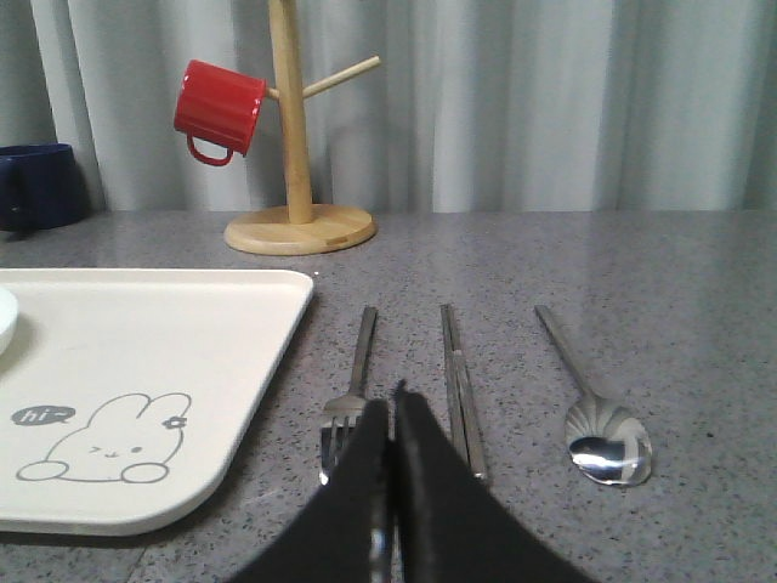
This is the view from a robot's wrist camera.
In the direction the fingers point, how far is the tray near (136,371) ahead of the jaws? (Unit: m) 0.206 m
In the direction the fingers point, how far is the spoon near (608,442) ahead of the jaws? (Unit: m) 0.131 m
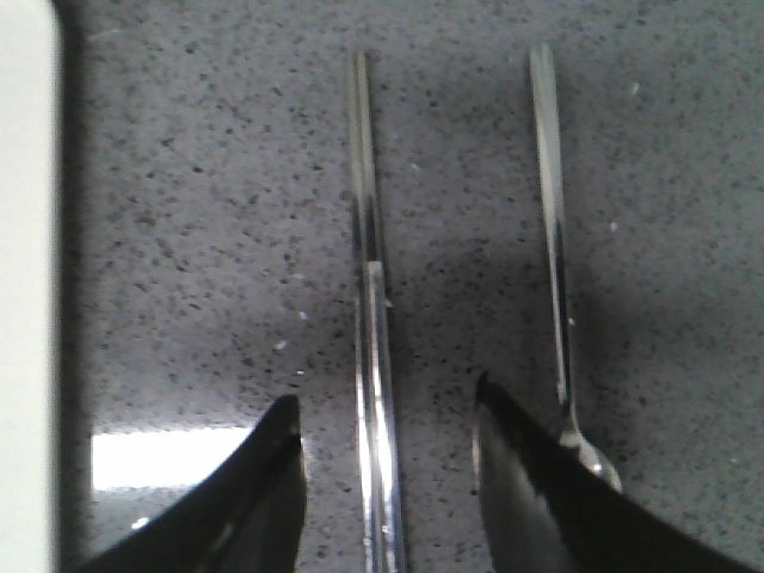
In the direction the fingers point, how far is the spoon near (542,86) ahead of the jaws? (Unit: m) 0.123 m
